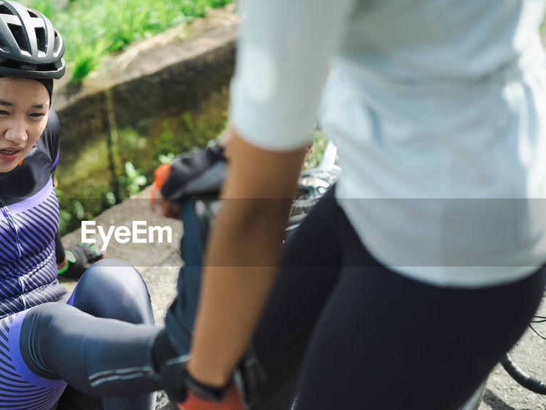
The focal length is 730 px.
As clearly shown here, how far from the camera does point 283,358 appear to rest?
1.56 meters

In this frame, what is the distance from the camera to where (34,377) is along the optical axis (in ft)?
6.62

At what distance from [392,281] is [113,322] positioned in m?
0.83

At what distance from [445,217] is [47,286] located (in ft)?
5.35

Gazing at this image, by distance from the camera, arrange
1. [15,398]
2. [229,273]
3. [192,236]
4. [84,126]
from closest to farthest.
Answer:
1. [229,273]
2. [192,236]
3. [15,398]
4. [84,126]

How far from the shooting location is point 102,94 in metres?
3.58

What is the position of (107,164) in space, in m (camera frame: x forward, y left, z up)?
(3.74, 0.86, 0.21)

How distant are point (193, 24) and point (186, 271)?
130 inches

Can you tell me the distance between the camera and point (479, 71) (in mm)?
1060

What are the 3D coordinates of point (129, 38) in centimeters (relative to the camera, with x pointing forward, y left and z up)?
(402, 80, 92)

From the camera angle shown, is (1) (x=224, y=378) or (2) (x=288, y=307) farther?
(2) (x=288, y=307)

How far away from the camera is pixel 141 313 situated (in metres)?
2.14

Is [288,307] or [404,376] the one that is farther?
[288,307]

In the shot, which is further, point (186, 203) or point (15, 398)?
point (15, 398)

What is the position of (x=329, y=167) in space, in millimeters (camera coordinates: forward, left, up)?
(2899, -220, 145)

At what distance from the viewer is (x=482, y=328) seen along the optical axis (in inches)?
47.7

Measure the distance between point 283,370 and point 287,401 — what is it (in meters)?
0.20

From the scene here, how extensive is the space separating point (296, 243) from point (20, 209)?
111 centimetres

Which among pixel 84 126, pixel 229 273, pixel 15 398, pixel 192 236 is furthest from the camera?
pixel 84 126

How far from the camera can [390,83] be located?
3.65 ft

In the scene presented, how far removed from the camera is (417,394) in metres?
1.22

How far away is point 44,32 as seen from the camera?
2.18 metres

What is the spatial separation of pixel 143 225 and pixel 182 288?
2.19 metres
